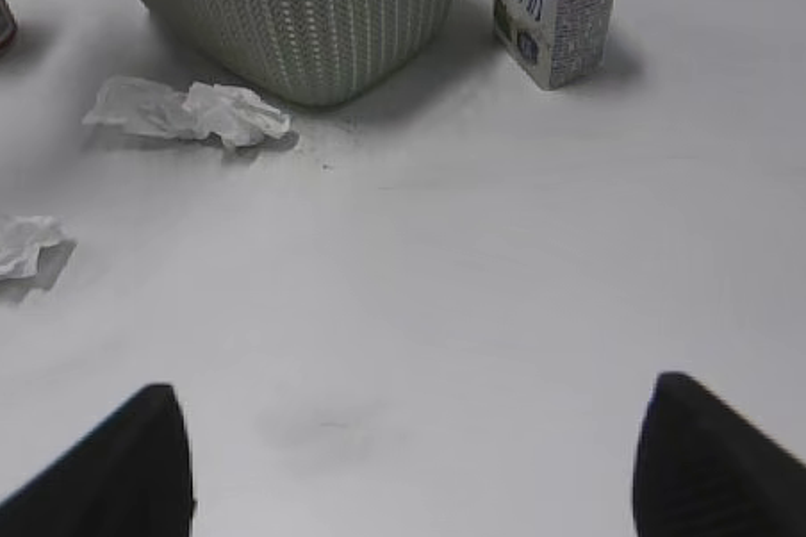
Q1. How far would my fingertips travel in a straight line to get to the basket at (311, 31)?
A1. The basket at (311, 31) is 0.347 m away.

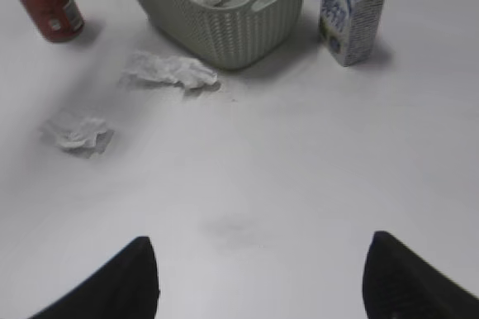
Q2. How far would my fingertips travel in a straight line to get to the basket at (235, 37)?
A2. The basket at (235, 37) is 0.338 m away.

